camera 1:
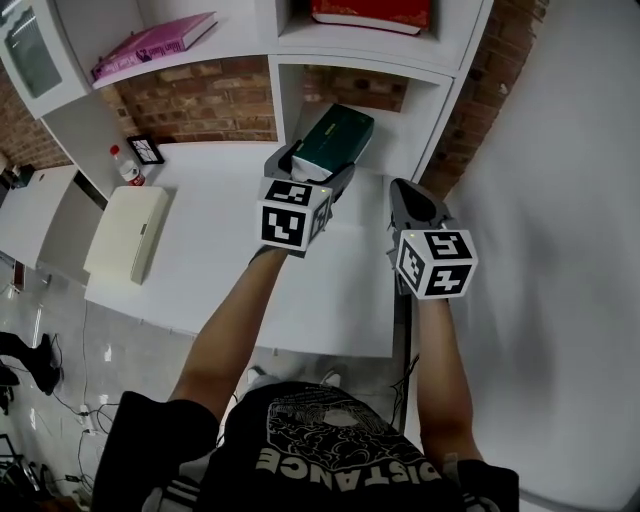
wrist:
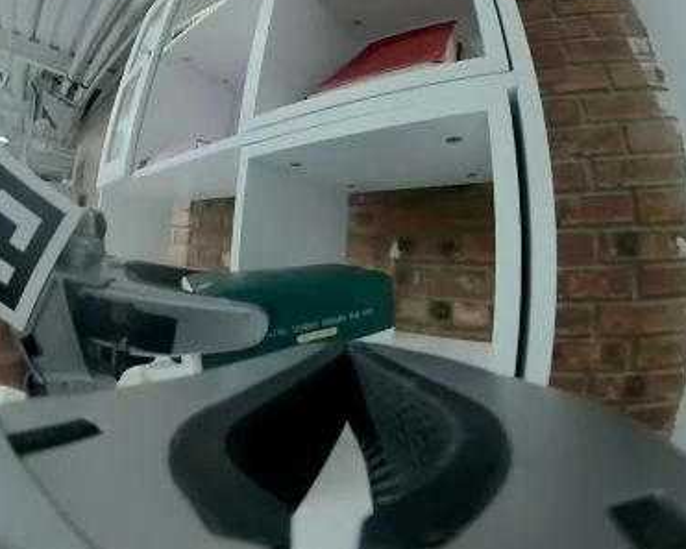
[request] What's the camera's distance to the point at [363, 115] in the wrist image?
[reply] 8.4 inches
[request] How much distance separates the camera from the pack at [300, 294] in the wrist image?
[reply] 7.6 inches
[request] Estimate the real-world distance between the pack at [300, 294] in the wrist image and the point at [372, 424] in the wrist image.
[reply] 4.2 inches
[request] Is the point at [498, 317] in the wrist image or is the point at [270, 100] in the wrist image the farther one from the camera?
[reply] the point at [270, 100] in the wrist image
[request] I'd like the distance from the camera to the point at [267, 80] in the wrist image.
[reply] 11.3 inches
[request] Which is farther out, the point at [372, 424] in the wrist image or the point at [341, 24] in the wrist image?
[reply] the point at [341, 24] in the wrist image
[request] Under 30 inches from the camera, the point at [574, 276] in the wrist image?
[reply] yes
